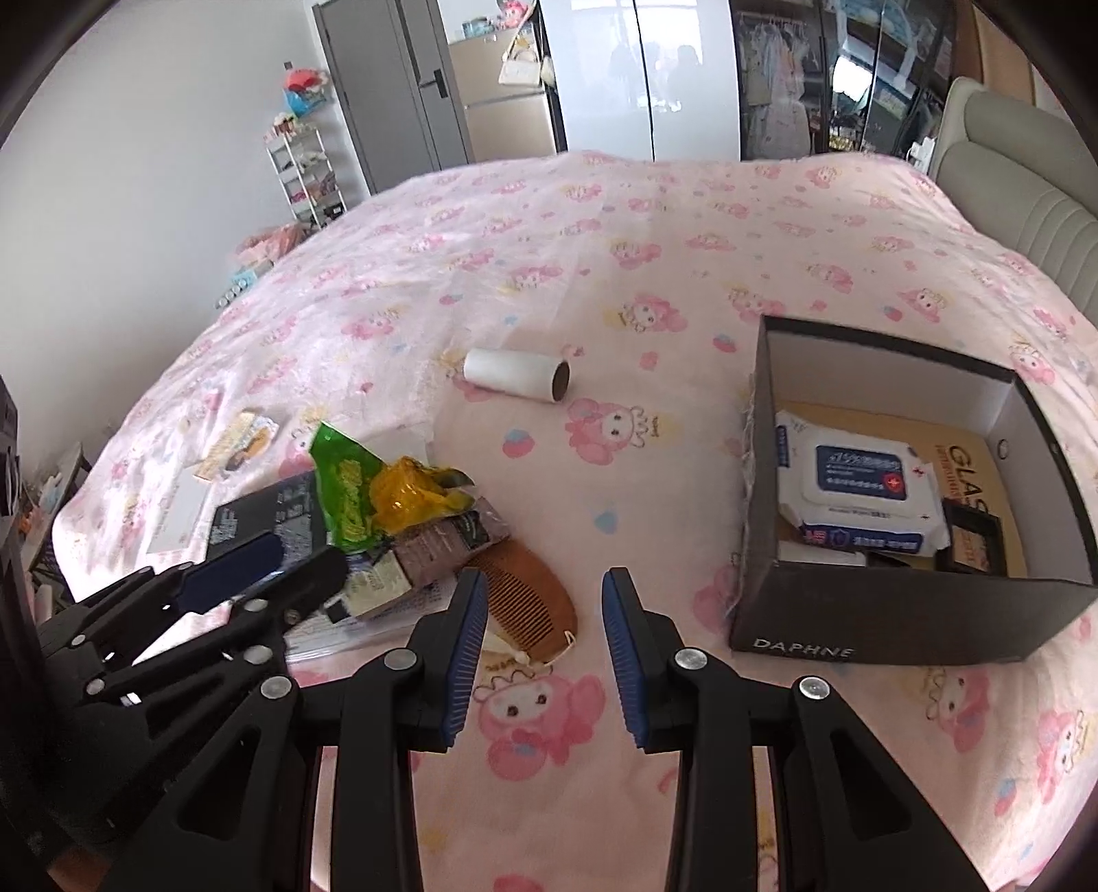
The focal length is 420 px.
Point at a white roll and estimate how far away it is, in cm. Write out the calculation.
Location: (515, 374)
Edges: (462, 362), (568, 383)
Span in the image = √((568 − 462)² + (383 − 362)²) = 108 px
True span ≈ 10.8 cm
Depth = focal length × true span / span in the image = 420 × 10.8 / 108 = 42.0 cm
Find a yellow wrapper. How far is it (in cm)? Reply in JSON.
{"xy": [412, 490], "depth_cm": 28.8}
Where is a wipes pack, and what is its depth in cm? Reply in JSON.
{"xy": [858, 494], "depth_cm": 23.1}
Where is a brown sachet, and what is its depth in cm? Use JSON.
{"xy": [447, 542], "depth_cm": 28.4}
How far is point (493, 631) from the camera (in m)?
0.262
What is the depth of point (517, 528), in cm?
31.0
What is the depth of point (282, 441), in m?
0.405
